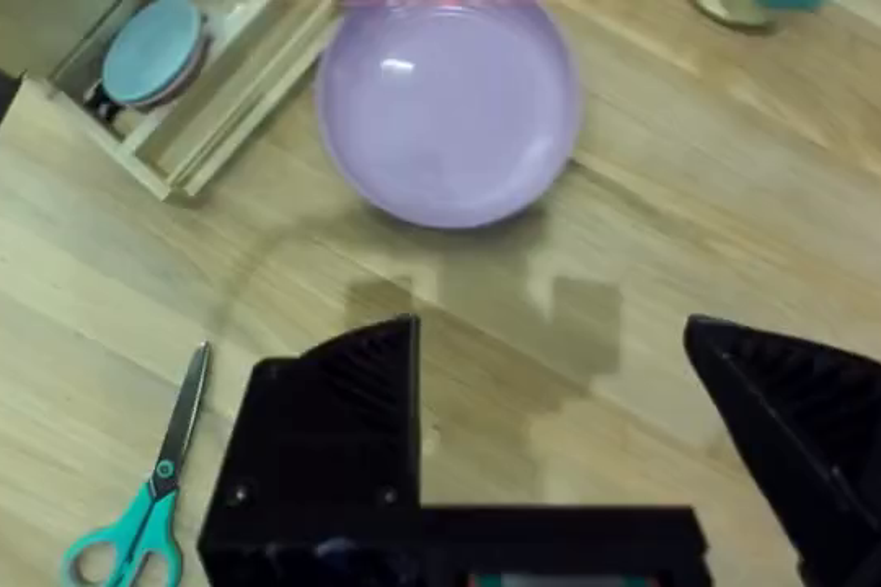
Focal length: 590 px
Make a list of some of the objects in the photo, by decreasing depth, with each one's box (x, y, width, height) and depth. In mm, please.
purple bowl: [317, 0, 264, 228], 424 mm
teal scissors: [62, 342, 148, 245], 413 mm
light blue round lid: [103, 0, 99, 103], 403 mm

